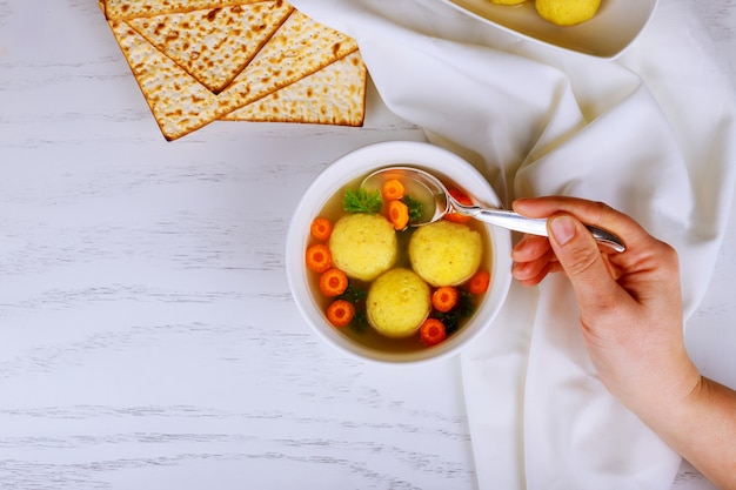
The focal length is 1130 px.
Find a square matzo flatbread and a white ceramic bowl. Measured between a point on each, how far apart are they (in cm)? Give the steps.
Square matzo flatbread: pixel (249, 82), depth: about 87.8 cm
White ceramic bowl: pixel (361, 169), depth: about 83.6 cm
Offset in the image plane: about 11.2 cm
Depth offset = 87.8 - 83.6 = 4.2 cm
Straight-line distance = sqrt(offset in the image plane^2 + depth offset^2) = sqrt(11.2^2 + 4.2^2) = 12.0 cm
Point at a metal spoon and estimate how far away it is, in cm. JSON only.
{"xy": [448, 205], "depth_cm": 83.3}
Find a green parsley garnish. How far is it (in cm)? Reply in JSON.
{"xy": [456, 311], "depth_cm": 83.6}
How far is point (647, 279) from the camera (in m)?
0.775
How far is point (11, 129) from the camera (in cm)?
91.2
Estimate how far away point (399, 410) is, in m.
0.877
